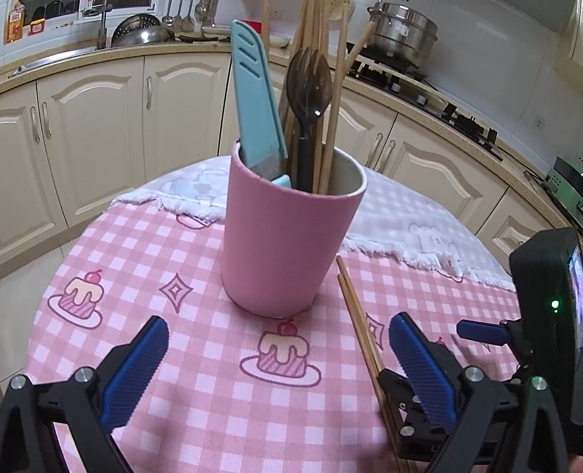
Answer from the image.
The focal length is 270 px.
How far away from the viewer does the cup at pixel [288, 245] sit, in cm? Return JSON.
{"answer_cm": 14.5}
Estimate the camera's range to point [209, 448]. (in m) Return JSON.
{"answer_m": 0.114}
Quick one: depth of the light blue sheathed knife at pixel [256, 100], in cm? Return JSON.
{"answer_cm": 14.6}
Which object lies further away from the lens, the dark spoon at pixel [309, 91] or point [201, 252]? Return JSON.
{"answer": "point [201, 252]"}
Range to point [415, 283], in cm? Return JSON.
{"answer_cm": 25.9}
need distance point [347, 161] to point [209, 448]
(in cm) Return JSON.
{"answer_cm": 19.9}
